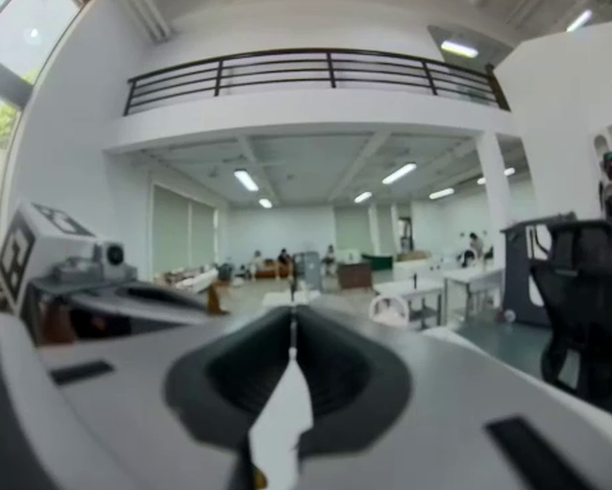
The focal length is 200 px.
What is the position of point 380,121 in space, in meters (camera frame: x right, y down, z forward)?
(0.865, -1.355, 1.942)

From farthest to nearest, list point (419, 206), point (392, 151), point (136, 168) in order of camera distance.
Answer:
point (419, 206)
point (392, 151)
point (136, 168)

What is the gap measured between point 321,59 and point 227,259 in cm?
641.8

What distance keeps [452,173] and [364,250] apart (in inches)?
142.01

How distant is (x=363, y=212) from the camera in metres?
6.70

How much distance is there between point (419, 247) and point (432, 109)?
557.5 centimetres

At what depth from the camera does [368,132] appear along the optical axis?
2.55 metres

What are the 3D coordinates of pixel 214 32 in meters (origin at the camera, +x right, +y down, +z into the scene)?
(-1.503, -3.425, 2.009)

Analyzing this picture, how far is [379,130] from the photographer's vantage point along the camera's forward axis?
7.525 ft

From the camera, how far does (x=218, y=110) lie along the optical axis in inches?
73.46

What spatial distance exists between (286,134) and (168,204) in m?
2.98

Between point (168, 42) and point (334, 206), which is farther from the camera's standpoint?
point (334, 206)

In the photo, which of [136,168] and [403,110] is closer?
[403,110]

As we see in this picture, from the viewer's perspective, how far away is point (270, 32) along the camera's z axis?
206.4 centimetres

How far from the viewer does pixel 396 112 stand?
1938 millimetres

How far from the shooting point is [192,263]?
4946 millimetres

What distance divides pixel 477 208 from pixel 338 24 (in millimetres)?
6386

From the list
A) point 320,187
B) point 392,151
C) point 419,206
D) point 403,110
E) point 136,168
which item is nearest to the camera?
point 403,110

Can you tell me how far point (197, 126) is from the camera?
1873mm

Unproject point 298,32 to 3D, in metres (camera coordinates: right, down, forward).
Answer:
(-0.065, -3.235, 2.088)

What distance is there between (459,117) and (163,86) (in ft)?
14.03

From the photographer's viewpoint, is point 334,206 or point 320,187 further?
point 334,206

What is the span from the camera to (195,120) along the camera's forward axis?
6.116ft
